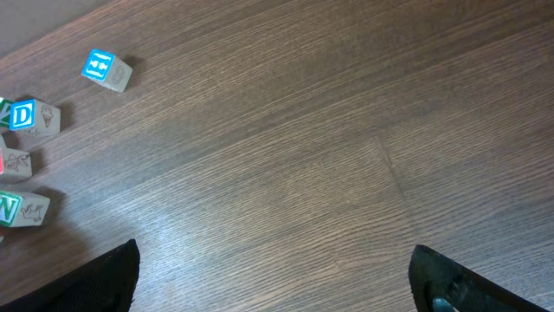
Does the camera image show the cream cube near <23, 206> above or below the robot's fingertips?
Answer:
above
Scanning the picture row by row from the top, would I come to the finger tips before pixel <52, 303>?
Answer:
yes
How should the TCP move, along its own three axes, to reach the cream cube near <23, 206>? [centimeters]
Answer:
25.0cm to the left, then 9.0cm down, then 15.6cm forward
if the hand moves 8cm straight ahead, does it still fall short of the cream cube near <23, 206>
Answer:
yes
